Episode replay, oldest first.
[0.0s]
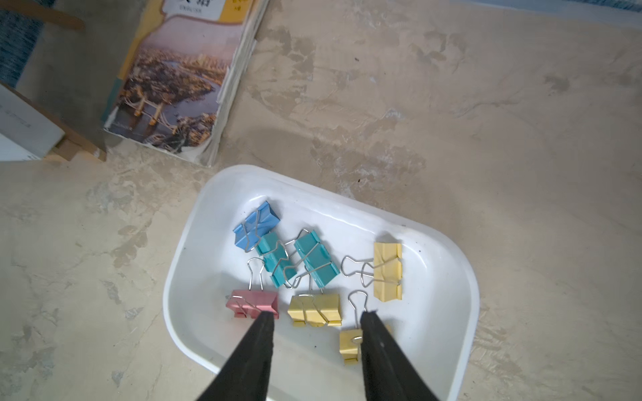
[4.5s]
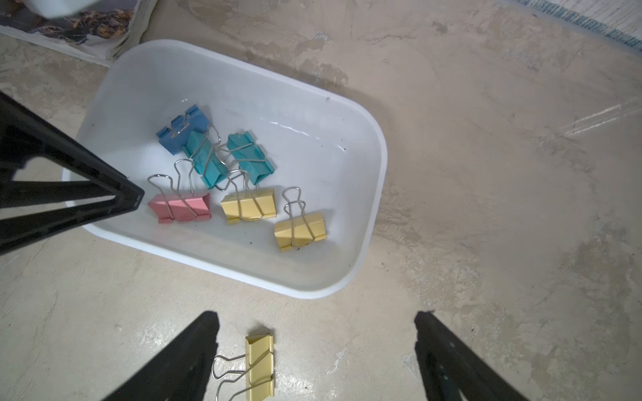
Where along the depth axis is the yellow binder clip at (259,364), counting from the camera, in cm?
21.4 centimetres
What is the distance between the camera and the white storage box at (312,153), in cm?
26.1 centimetres
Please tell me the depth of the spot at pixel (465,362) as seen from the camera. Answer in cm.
6.8 centimetres
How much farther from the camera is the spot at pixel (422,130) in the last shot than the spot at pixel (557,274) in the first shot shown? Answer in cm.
6.9 centimetres
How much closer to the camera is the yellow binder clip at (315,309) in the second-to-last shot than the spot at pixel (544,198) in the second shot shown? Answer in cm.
5.7 centimetres
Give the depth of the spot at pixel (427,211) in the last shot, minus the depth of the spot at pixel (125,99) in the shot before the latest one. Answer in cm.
-4.6 centimetres
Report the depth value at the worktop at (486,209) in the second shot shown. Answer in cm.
27.2 centimetres
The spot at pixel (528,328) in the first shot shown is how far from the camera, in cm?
21.0 centimetres
